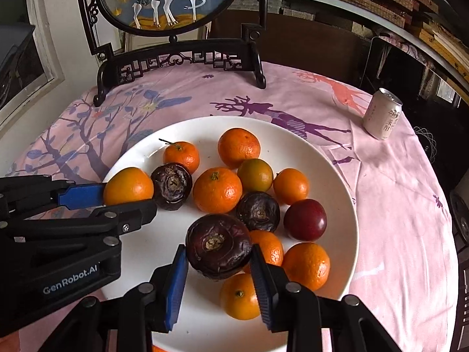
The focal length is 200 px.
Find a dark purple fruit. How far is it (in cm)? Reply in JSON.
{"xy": [171, 178], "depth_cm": 18.3}
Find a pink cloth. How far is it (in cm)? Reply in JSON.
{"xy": [84, 141], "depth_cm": 28.9}
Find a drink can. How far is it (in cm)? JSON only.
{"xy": [382, 122], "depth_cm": 25.3}
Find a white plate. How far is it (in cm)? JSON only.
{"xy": [204, 334], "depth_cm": 12.9}
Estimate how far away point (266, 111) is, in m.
0.306
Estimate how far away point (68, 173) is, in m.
0.246
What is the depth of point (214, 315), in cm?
14.4
